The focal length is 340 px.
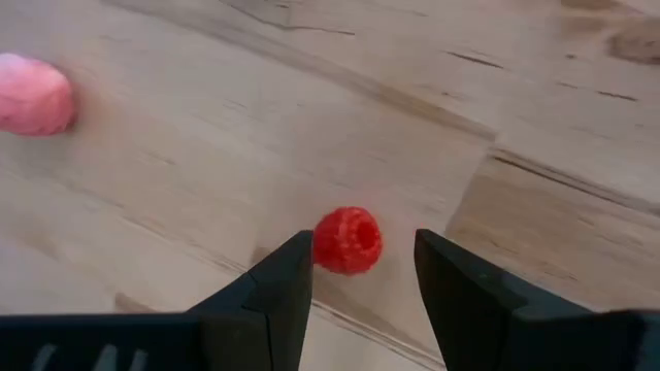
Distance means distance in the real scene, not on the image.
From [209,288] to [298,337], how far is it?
0.08 metres

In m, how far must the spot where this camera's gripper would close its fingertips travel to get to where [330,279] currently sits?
0.03

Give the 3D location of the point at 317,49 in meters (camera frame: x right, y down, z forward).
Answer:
(-0.007, -0.046, 0.112)

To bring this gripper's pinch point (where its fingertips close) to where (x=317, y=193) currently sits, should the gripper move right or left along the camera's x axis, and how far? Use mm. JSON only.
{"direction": "left", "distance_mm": 18}

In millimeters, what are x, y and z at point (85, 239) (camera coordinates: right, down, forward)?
(-118, 25, 154)

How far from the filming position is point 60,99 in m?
0.13

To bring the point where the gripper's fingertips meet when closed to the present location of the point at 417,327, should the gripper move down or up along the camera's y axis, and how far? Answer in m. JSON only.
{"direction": "down", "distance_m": 0.037}

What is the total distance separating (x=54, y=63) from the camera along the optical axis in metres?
0.13

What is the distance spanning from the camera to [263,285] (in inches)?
2.67

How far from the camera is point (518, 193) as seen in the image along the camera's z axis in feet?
0.36

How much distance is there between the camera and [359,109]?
0.12 metres

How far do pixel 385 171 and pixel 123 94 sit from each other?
0.352 ft

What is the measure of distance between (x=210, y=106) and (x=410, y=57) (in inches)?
2.93

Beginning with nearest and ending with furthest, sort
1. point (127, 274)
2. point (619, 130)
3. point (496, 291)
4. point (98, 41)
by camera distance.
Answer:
point (496, 291) < point (619, 130) < point (98, 41) < point (127, 274)

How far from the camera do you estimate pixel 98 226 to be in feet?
0.49

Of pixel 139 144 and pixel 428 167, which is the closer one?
pixel 428 167

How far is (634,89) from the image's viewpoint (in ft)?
0.32

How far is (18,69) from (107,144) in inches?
1.43

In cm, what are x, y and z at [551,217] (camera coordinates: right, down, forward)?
(7.1, 1.0, 11.1)

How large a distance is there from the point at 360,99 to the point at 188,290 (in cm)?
11.2

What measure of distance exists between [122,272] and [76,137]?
0.208 feet

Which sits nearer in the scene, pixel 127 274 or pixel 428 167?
pixel 428 167

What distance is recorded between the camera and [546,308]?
2.29 inches

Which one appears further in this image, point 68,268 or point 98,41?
point 68,268

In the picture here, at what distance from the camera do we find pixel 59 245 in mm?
158

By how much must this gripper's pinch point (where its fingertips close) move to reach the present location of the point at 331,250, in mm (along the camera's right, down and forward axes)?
(-13, 4, 7)

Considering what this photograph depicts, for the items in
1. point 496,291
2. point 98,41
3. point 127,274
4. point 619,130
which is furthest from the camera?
point 127,274
